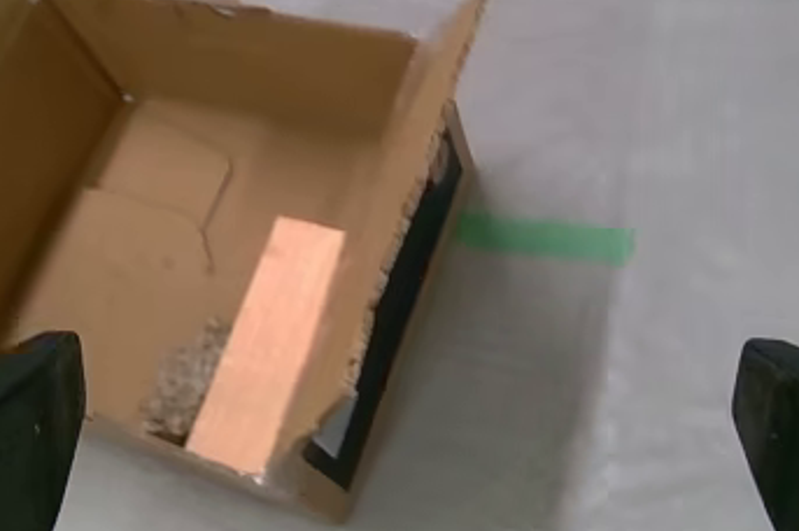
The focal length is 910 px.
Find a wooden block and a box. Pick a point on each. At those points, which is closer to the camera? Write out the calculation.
Wooden block: at (236, 432), depth ≈ 40.4 cm
Box: at (210, 187), depth ≈ 51.8 cm
Compare the depths: 40.4 < 51.8
Closer to the camera: wooden block
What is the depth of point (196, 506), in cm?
43.5
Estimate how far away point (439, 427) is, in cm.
42.3
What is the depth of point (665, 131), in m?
0.47
